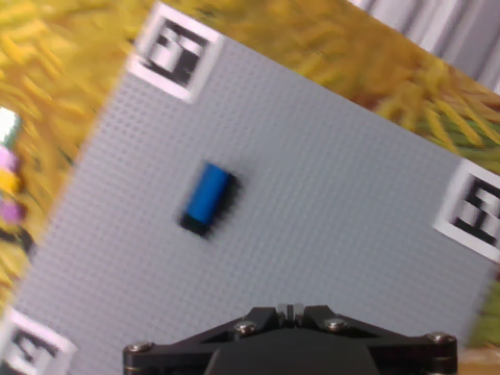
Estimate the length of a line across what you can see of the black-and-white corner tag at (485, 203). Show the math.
Physical size ≈ 7.2 cm
Endpoints: (465, 245), (499, 176)
Size in pixels = sqrt((499 - 465)^2 + (245 - 176)^2) = 77 px
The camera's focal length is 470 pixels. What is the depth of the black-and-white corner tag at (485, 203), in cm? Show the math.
Depth = focal length * physical size / size in pixels = 470 * 7.2 / 77 = 43.9 cm
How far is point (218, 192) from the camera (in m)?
0.415
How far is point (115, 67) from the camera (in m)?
0.439
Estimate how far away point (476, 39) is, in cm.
44.9
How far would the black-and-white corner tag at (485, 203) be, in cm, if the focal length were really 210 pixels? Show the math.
Depth = focal length * physical size / size in pixels = 210 * 7.2 / 77 = 19.6 cm
